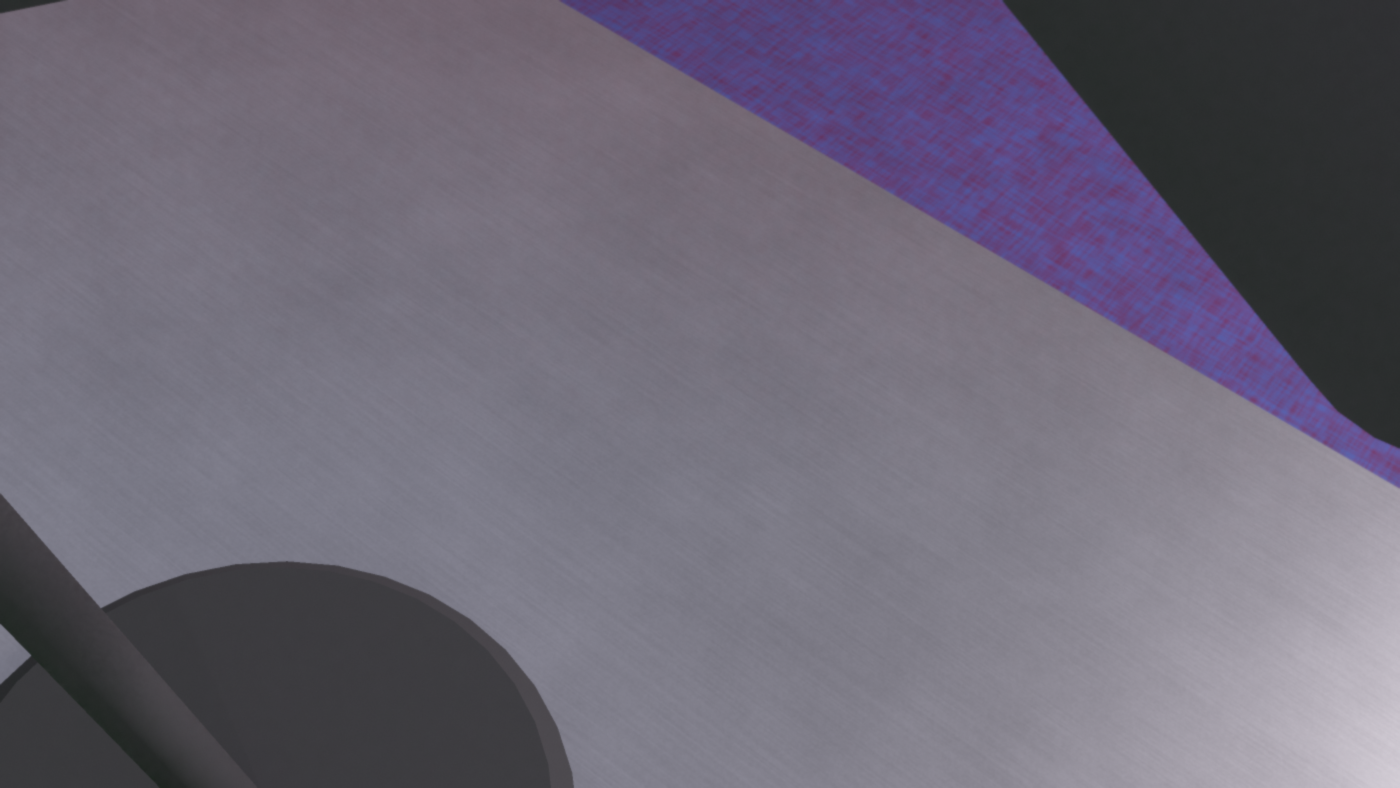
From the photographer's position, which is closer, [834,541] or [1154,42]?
[1154,42]

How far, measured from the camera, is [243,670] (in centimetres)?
32.1

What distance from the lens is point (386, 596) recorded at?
33.6 cm

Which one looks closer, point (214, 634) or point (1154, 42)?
point (1154, 42)

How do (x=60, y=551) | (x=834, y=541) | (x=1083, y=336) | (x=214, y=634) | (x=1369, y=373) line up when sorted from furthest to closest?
(x=1083, y=336)
(x=834, y=541)
(x=60, y=551)
(x=214, y=634)
(x=1369, y=373)

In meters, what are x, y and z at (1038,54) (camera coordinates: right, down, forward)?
(0.393, -0.394, 1.916)

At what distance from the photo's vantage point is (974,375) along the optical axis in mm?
423

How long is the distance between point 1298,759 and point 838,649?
103mm

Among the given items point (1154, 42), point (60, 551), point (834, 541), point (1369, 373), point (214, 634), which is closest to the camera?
point (1154, 42)

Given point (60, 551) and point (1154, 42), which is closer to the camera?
point (1154, 42)

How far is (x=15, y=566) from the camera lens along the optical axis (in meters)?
0.23

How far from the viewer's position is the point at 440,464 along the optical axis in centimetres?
38.3

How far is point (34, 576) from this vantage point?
237 mm

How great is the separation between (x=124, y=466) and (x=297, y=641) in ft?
0.24

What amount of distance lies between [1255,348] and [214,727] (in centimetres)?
147.9

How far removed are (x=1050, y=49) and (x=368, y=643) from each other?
208 millimetres

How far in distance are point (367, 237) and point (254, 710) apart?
0.15 meters

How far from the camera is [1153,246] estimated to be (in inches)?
67.72

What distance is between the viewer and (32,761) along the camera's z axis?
0.995 feet

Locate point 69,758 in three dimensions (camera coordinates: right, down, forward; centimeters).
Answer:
(-11.6, 6.7, 30.4)

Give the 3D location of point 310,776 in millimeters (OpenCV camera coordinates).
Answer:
(-73, 71, 308)

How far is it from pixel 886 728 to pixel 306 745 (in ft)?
0.40

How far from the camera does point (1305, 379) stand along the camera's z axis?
63.75 inches
